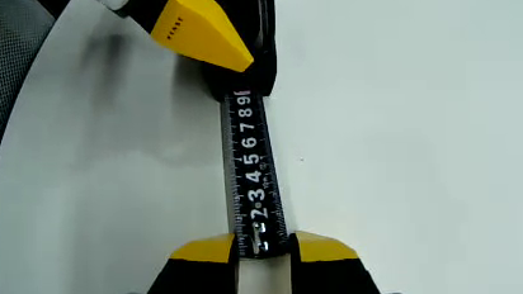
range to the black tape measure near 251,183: 13 cm.
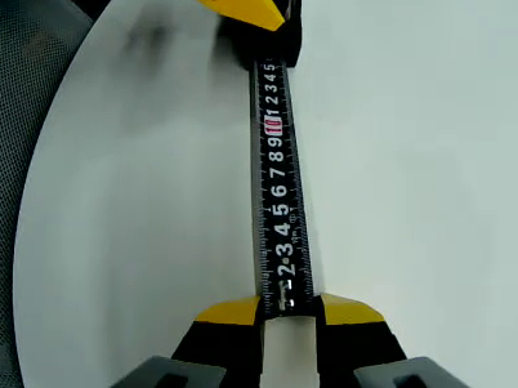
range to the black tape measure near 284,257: 12 cm.
